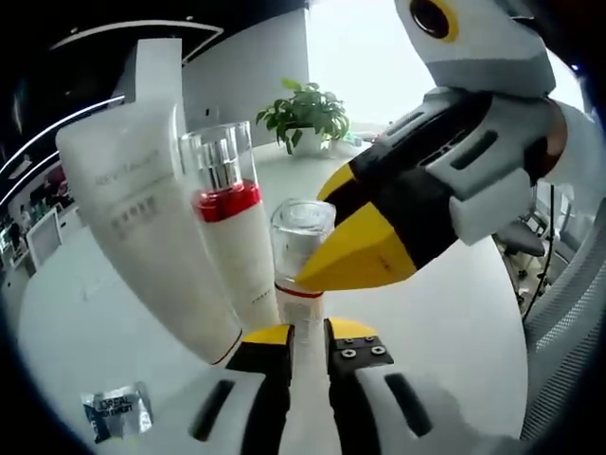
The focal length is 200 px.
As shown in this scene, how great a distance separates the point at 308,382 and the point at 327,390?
0.016 meters

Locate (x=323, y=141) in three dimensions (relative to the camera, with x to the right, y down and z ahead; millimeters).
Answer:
(67, -358, 783)

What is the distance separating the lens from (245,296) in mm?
121

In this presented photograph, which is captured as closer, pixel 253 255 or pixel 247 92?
pixel 253 255

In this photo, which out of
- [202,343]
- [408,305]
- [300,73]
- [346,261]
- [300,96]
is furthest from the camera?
[300,73]

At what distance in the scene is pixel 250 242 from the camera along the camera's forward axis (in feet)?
0.359

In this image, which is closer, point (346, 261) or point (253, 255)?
point (346, 261)

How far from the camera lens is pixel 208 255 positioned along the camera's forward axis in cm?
9.9

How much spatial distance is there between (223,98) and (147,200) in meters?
3.189

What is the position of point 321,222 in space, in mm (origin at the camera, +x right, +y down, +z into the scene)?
(6, -2, 87)

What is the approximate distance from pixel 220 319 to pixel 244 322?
30 millimetres

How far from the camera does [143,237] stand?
61 millimetres

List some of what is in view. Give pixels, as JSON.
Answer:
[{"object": "small foil sachet", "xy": [115, 409]}]

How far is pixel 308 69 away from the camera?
71.11 inches

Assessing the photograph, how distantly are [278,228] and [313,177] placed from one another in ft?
1.552

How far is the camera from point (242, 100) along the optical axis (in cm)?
226.2

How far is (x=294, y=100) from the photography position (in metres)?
0.683

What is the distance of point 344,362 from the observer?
6.5cm
